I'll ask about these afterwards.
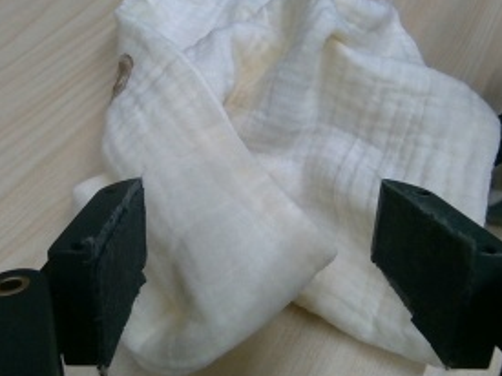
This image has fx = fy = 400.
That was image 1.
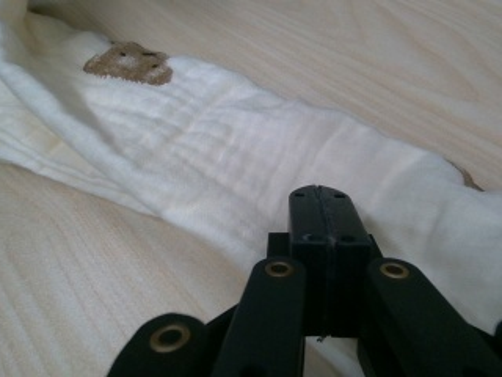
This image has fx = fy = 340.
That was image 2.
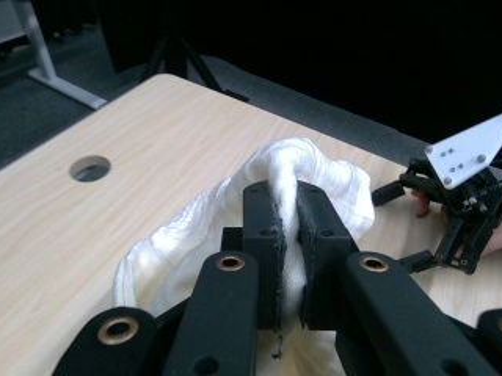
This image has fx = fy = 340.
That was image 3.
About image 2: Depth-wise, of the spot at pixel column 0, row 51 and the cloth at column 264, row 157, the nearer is the cloth at column 264, row 157.
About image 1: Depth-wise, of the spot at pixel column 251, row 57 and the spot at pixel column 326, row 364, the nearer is the spot at pixel column 326, row 364.
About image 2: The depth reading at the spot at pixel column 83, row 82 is 14 centimeters.
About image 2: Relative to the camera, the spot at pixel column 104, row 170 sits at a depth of 12 centimeters.
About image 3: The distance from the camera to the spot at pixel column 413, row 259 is 35 centimeters.
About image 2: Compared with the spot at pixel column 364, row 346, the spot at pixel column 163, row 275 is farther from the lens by 5 centimeters.
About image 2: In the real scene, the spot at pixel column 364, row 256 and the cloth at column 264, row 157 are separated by 5 centimeters, point to point.
